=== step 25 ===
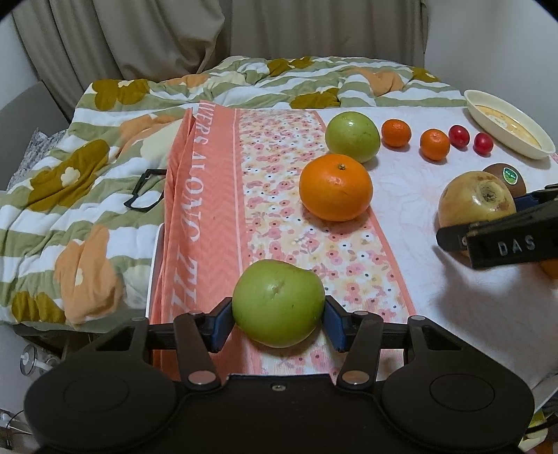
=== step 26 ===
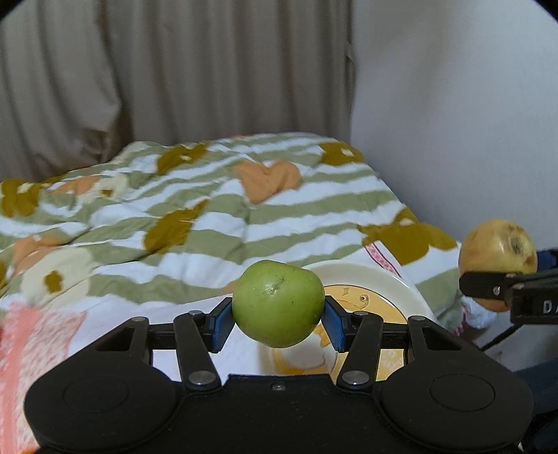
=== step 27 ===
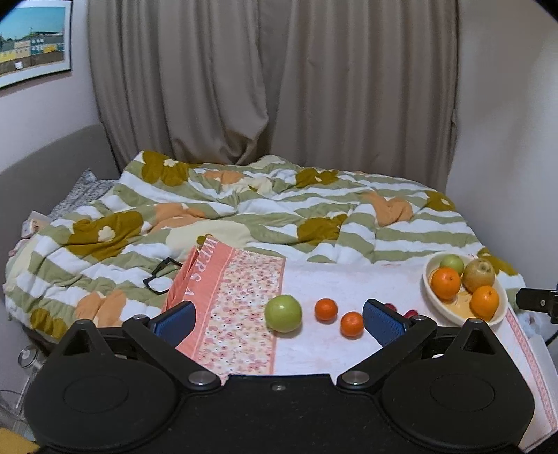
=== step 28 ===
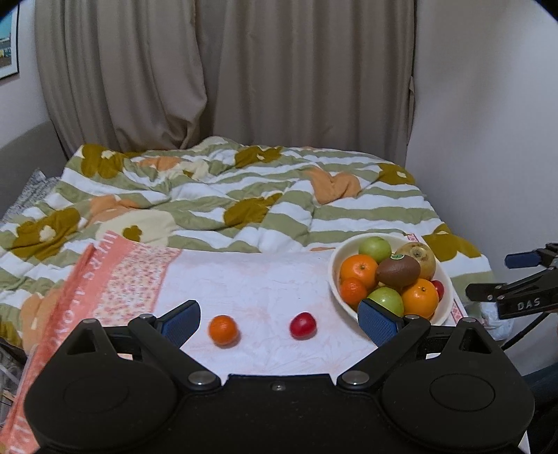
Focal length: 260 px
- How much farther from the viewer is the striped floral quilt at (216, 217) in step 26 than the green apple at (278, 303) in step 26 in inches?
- 20.5 inches
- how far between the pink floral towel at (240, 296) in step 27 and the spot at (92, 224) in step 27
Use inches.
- 30.2 inches
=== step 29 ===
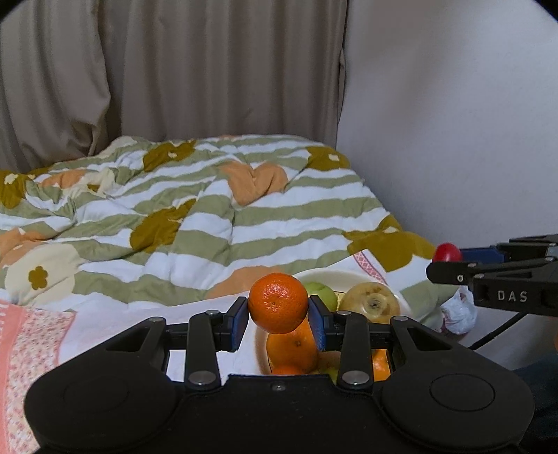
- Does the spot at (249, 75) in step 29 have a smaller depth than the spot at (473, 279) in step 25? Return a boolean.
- False
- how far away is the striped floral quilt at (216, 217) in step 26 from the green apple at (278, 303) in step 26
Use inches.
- 21.7 inches
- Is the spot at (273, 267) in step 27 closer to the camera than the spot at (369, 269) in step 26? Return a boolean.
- False
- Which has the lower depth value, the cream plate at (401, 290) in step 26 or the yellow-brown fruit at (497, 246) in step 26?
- The yellow-brown fruit
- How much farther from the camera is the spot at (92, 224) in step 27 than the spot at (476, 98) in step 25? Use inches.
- 18.8 inches
